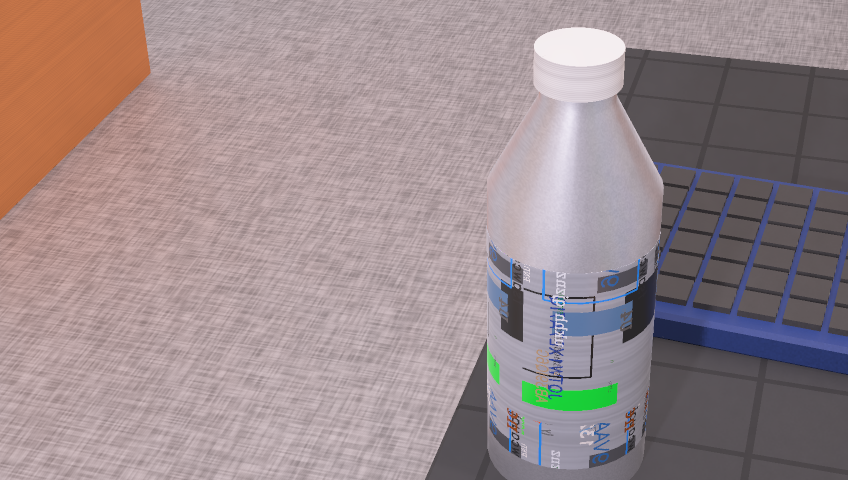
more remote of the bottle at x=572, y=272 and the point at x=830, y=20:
the point at x=830, y=20
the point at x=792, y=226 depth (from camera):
2.2 feet
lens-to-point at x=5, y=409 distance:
6.1 feet
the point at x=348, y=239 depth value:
7.1 feet
